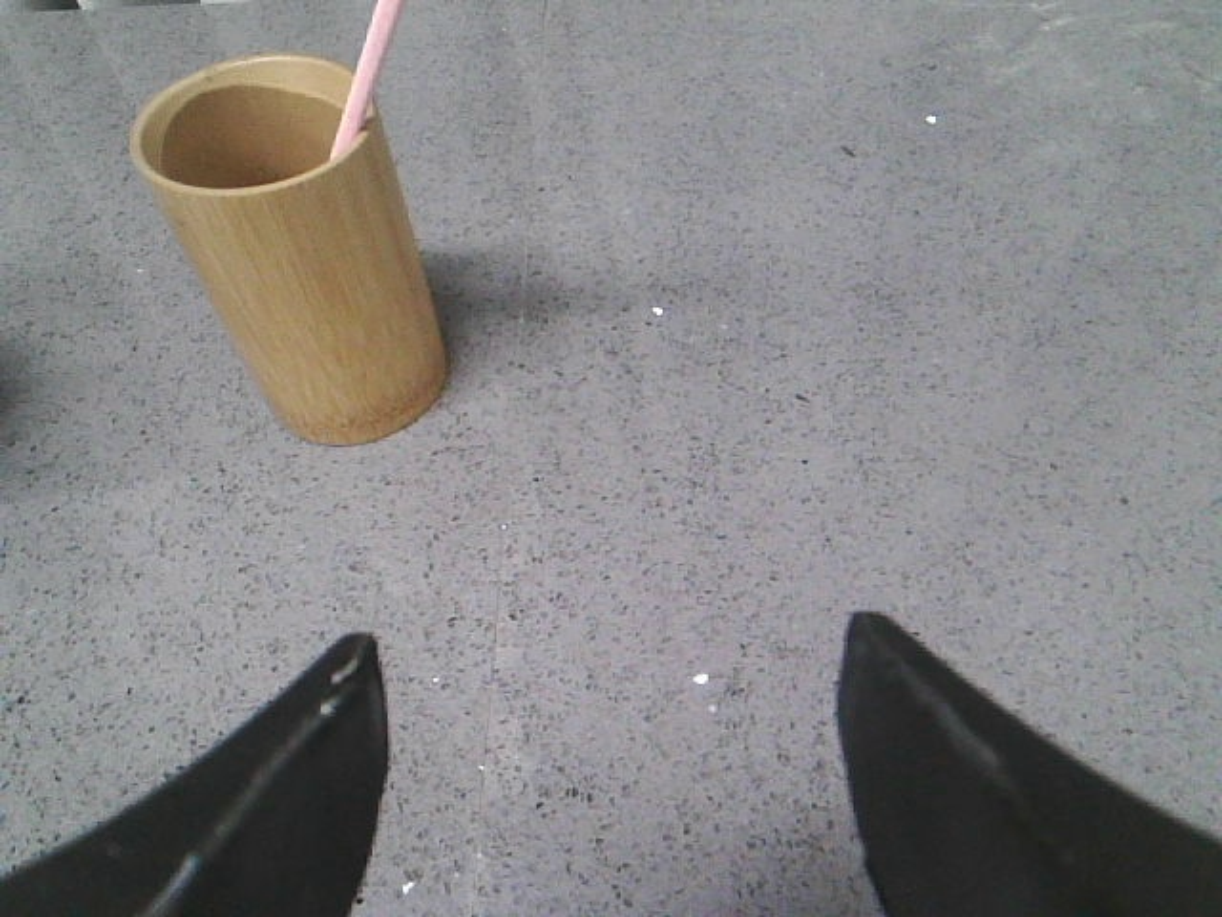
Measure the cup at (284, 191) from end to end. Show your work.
Real size: about 14.7 cm
Endpoints: (216, 66), (410, 421)
Apparent size = sqrt((410 - 216)^2 + (421 - 66)^2) = 405 px
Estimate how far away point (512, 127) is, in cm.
53.0
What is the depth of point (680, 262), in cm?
45.3
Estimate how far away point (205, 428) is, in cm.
40.2
